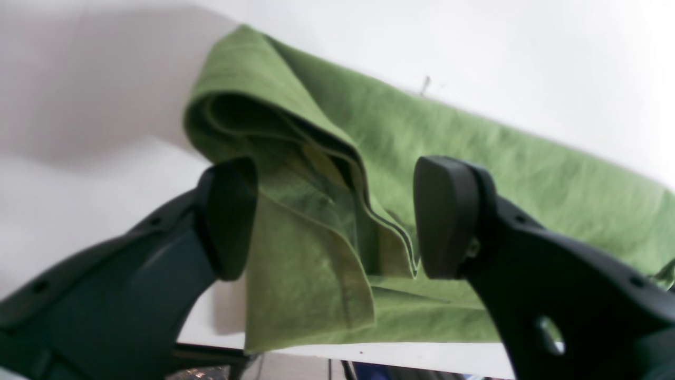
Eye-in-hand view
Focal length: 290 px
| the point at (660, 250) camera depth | 10.7 in |
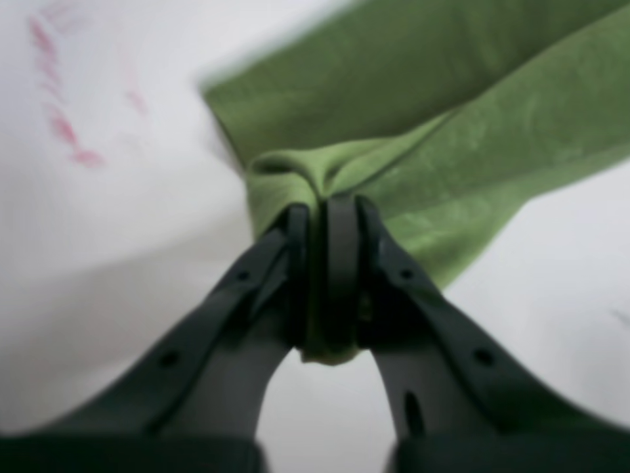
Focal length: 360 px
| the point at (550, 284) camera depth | 9.3 in |
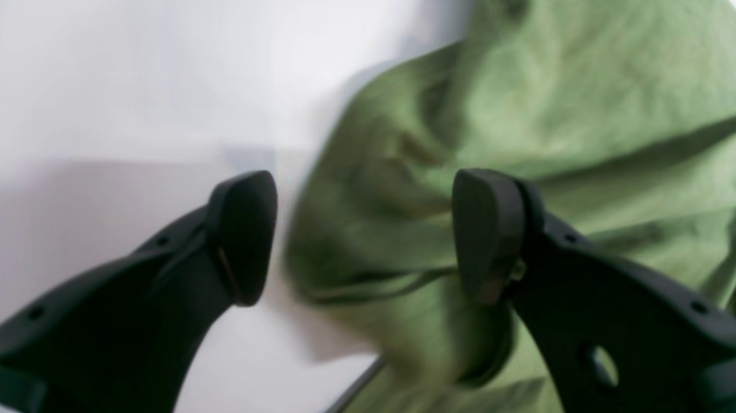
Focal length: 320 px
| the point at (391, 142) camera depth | 5.4 in |
